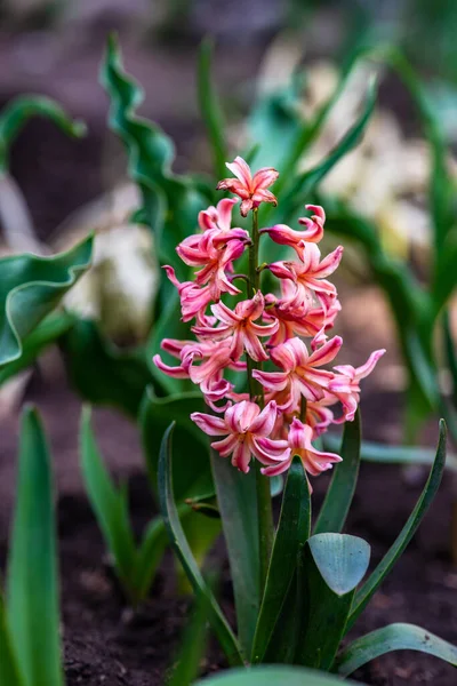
At what distance from the camera does the green stem appear?
=> 46.7 centimetres.
What's the straight distance from the green stem seen at x=259, y=395 over to the broad green leaf seen at x=187, y=555?
=> 6.9 centimetres.
